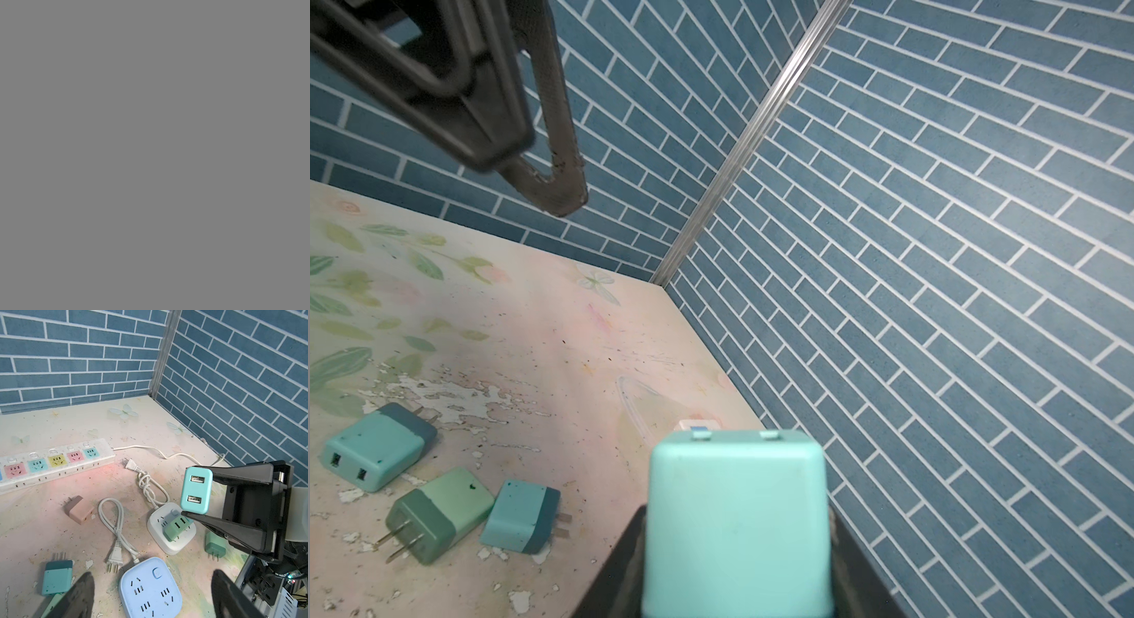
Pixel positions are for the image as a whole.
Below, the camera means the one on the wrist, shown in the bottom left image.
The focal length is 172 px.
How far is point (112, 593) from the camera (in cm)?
31.0
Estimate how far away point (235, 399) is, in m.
0.655
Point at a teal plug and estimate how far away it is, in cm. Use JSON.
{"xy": [196, 490], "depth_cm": 16.6}
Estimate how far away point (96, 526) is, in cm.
37.3
